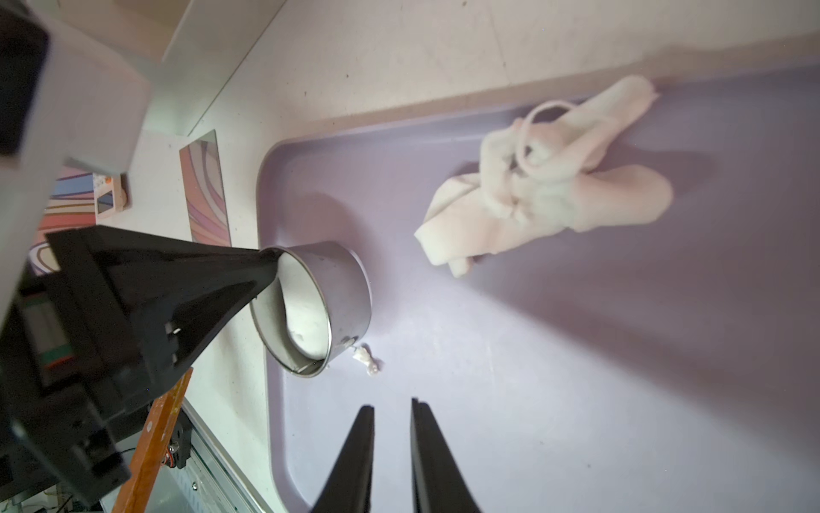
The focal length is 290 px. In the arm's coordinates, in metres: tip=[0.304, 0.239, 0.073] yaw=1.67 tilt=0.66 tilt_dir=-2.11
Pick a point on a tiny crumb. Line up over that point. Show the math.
Tiny crumb: pixel (367, 357)
Going straight down, the gripper lands at: (461, 355)
Offset right in the picture ≈ -0.060 m
Offset up in the picture ≈ -0.015 m
Picture right, in the arm's axes = (cos(yaw), sin(yaw)) = (cos(1.67), sin(1.67)) = (-0.099, 0.995)
Picture up, in the arm's axes = (-sin(yaw), cos(yaw)) = (-0.995, -0.099)
Move = offset right × picture right + offset up × picture up = -0.060 × (-0.099, 0.995) + (-0.015) × (-0.995, -0.099) = (0.021, -0.058) m
Goal = tip + move = (0.304, 0.239) + (0.021, -0.058) = (0.325, 0.181) m
Distance to move = √(0.021² + (-0.058)²) = 0.062 m
Lined up before the move (within 0.02 m)? 0.062 ≥ 0.02, so no
